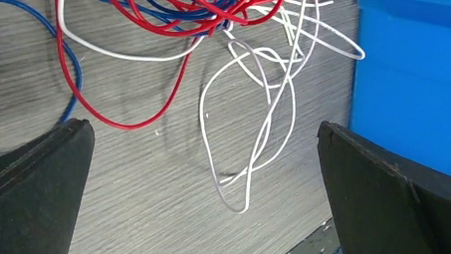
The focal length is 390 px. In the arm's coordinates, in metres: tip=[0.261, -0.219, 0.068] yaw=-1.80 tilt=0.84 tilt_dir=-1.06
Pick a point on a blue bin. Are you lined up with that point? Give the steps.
Blue bin: at (441, 93)
Where the gripper would land if lowered vertically: (131, 87)
Offset right in the image ≈ 0.197 m
Offset up in the image ≈ -0.032 m
Image right, in the arm's axes = (cos(yaw), sin(yaw)) = (cos(-1.80), sin(-1.80)) = (-0.227, -0.974)
Image up, in the arm's axes = (-sin(yaw), cos(yaw)) = (0.974, -0.227)
Move = offset right * image right + offset up * image up = 0.197 * (-0.227, -0.974) + (-0.032) * (0.974, -0.227) = (-0.076, -0.185) m
Target = tip + move = (0.261, -0.219) + (-0.076, -0.185) = (0.185, -0.404) m
Length of the move = sqrt((-0.076)^2 + (-0.185)^2) = 0.200 m
Lined up (within 0.02 m)? 0.200 >= 0.02, so no
